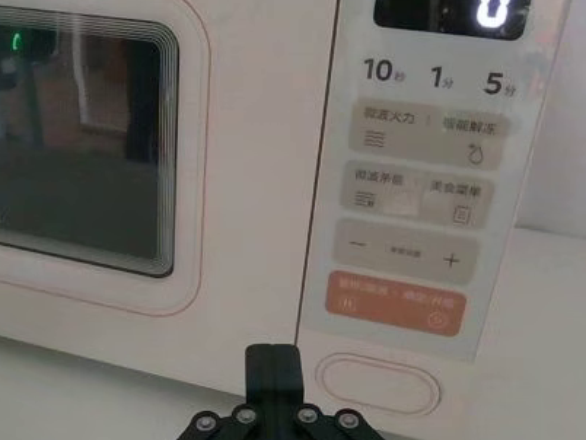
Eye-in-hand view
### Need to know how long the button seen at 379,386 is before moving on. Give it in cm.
5.9

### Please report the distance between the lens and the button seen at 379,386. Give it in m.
0.272

